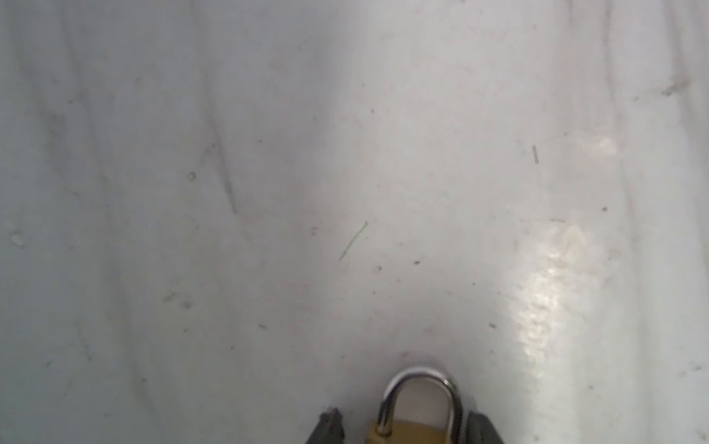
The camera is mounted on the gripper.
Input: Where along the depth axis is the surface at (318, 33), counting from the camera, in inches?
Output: 3.5
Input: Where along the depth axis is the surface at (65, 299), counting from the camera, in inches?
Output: 4.3
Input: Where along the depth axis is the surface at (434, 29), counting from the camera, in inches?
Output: 3.3
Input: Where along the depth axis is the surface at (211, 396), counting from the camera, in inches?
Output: 4.1
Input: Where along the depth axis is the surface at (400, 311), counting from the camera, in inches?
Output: 3.6
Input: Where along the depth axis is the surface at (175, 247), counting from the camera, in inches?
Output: 4.0
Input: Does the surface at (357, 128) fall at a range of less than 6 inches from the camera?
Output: yes
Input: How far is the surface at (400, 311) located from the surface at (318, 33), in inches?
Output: 2.6
